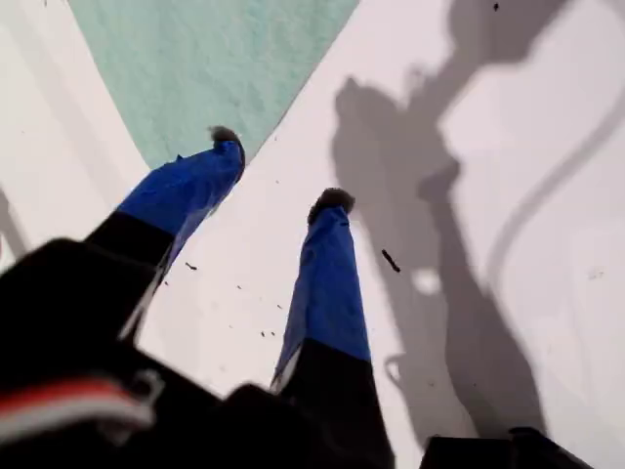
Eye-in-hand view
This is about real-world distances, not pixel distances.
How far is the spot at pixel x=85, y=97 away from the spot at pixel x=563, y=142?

Straight line: 12.9 inches.

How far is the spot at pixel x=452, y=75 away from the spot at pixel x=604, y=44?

Straight line: 2.6 inches.

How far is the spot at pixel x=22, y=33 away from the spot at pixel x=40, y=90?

Straight line: 1.8 inches.

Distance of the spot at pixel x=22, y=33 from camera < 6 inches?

No.

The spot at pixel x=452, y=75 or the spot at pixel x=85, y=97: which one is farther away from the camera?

The spot at pixel x=85, y=97 is further away.

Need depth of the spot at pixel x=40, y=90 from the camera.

Depth: 15.2 inches.

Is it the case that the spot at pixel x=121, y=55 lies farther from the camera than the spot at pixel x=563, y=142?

Yes.

